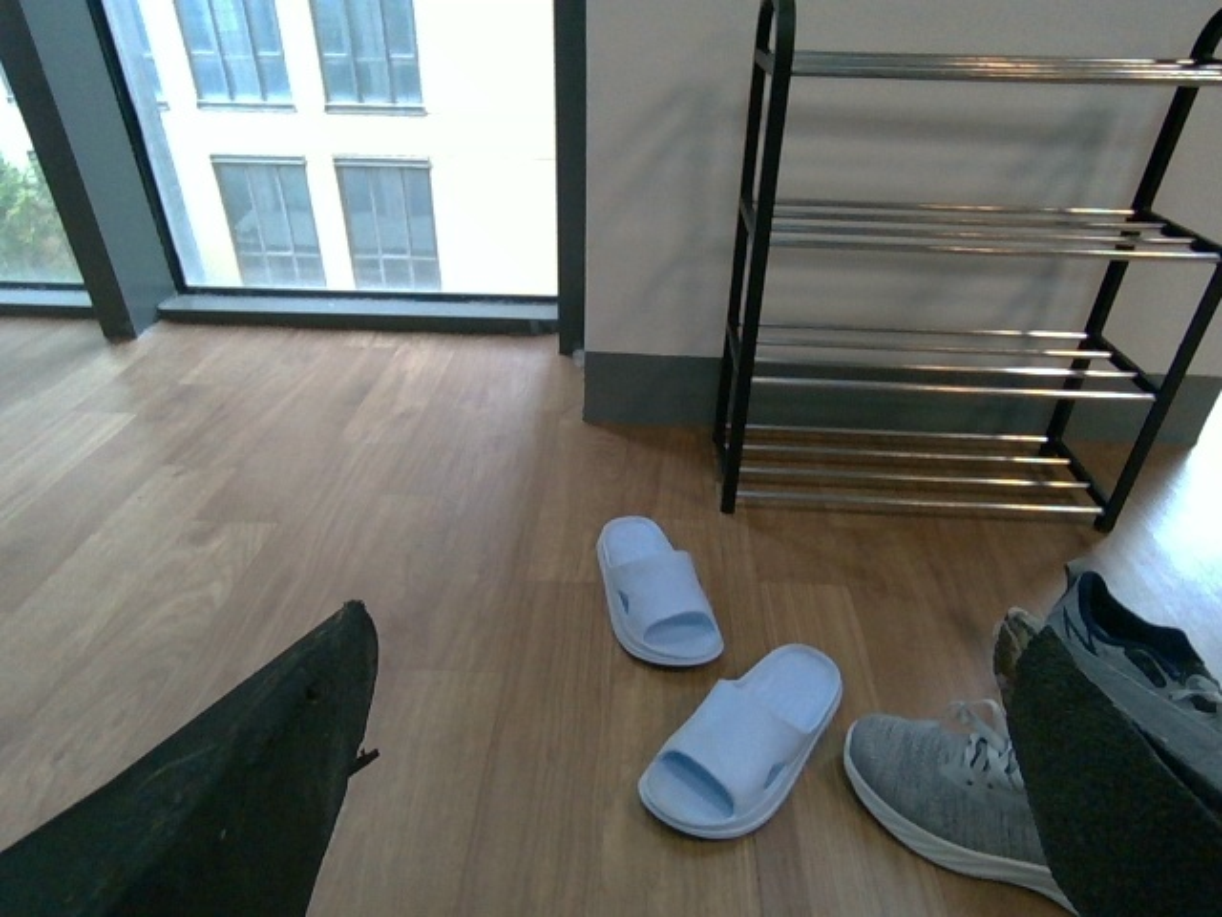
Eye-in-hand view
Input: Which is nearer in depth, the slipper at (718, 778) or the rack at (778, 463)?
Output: I'd say the slipper.
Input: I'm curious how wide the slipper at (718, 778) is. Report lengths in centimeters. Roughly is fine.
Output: 9 cm wide.
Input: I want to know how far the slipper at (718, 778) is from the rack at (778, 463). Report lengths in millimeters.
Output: It comes to 518 mm.
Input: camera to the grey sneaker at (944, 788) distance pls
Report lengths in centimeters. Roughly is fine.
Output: Maybe 58 cm.
